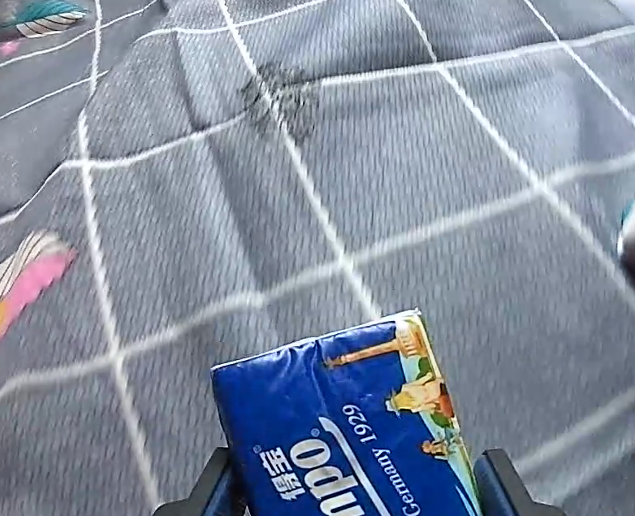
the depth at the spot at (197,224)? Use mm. 220 mm
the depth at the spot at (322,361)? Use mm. 108 mm
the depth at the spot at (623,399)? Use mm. 166 mm
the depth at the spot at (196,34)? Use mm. 304 mm
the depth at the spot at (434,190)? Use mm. 228 mm
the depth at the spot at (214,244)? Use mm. 214 mm
